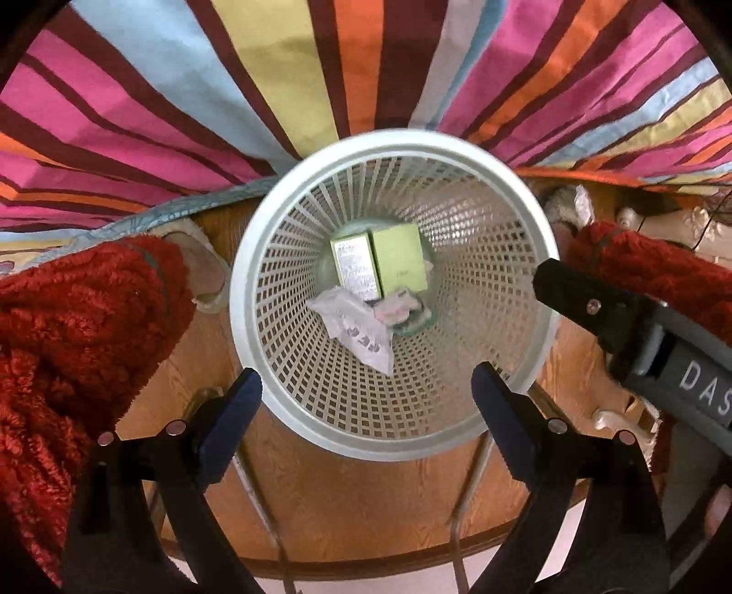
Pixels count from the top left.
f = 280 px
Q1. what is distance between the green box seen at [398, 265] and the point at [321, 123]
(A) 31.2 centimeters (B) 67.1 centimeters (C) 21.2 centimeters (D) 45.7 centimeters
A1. C

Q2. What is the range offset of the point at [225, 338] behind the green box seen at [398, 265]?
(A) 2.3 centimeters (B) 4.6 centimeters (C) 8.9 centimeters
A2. C

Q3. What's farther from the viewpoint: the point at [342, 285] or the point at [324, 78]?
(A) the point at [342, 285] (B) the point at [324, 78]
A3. A

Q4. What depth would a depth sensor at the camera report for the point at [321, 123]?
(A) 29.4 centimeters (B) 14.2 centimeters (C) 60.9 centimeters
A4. B

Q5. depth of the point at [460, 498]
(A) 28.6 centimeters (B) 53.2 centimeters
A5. B

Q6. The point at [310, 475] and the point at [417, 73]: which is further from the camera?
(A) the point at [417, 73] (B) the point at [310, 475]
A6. B

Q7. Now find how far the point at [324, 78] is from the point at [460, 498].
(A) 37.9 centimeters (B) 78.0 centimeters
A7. B

